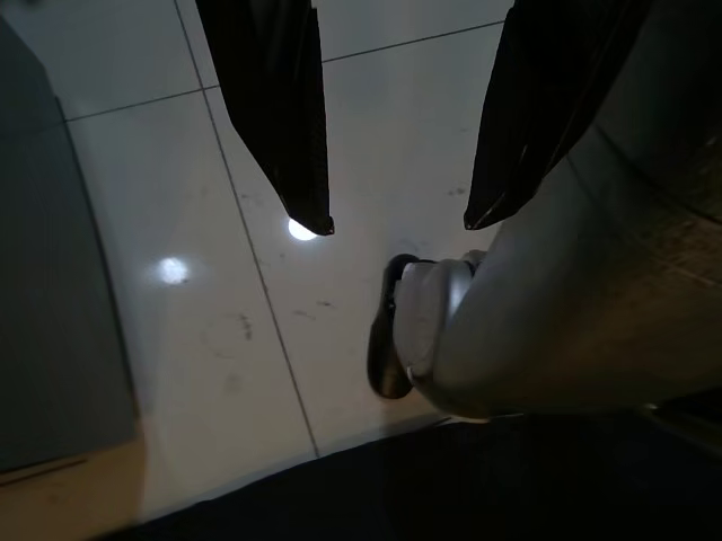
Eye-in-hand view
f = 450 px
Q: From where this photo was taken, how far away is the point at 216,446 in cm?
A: 57.1
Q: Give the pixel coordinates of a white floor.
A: 227,293
